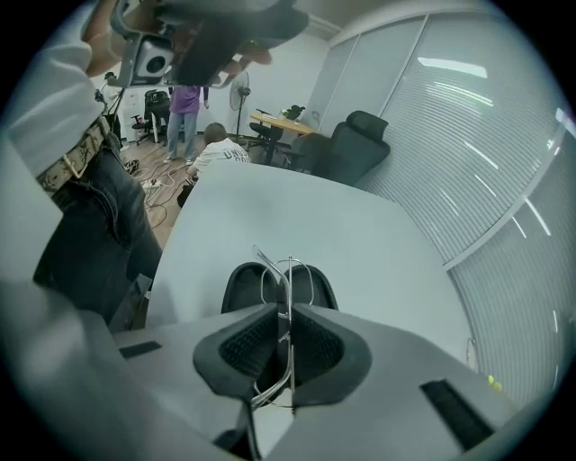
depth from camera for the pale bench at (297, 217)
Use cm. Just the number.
30.8
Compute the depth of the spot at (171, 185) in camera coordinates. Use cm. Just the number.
117.6
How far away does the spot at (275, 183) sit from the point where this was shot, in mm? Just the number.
373
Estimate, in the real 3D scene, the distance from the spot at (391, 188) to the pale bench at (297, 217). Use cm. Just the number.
85.7
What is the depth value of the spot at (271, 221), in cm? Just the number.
27.5
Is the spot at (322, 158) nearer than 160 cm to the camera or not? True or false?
True.
